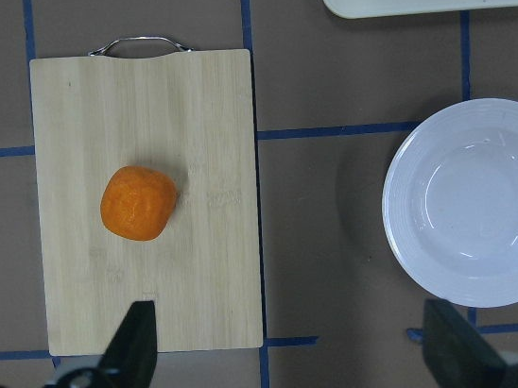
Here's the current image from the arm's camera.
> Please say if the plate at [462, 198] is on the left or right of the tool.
Right.
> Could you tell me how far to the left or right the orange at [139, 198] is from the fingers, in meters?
Left by 0.118 meters.
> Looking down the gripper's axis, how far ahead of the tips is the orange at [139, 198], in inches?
Approx. 10.9 inches.
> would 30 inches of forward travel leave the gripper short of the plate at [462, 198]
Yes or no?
No.
